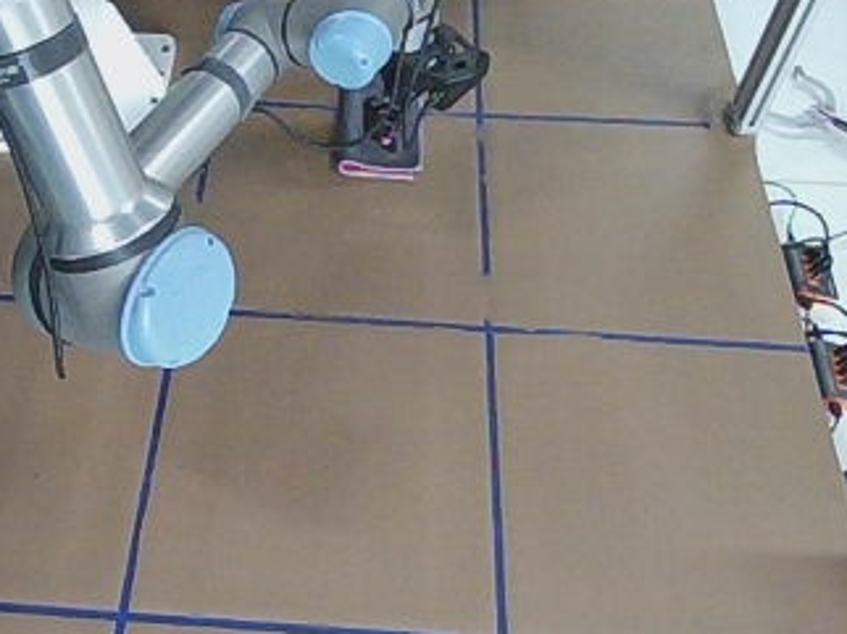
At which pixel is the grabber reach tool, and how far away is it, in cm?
(816, 101), 162.6 cm
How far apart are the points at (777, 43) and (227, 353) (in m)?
0.843
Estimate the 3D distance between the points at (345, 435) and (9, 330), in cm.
45.0
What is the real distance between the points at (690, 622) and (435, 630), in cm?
26.9
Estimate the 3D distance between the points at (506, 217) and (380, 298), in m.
0.236
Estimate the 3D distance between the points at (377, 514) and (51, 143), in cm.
57.3
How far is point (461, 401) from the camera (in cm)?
117.6
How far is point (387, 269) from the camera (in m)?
1.291
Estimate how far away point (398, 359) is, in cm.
120.8
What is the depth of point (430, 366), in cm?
120.0
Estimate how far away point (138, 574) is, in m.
1.050
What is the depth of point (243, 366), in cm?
120.0
